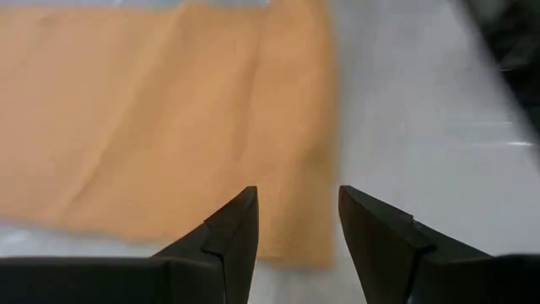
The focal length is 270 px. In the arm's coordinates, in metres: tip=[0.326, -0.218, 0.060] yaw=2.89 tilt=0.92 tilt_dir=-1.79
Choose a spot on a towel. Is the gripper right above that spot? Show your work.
Towel: at (169, 110)
Spot straight below the gripper: (294, 243)
Offset right in the image ≈ -0.098 m
Offset up in the image ≈ 0.109 m
Image right, in the arm's axes = (cos(yaw), sin(yaw)) = (cos(2.89), sin(2.89)) = (-0.969, 0.249)
Image up, in the arm's axes = (-sin(yaw), cos(yaw)) = (-0.249, -0.969)
Move = offset right · image right + offset up · image up = -0.098 · (-0.969, 0.249) + 0.109 · (-0.249, -0.969) = (0.068, -0.130) m
Target = tip + move = (0.326, -0.218) + (0.068, -0.130) = (0.394, -0.348) m
Length of the move = √(0.068² + (-0.130)²) = 0.147 m
Lined up (within 0.02 m)? 0.147 ≥ 0.02, so no
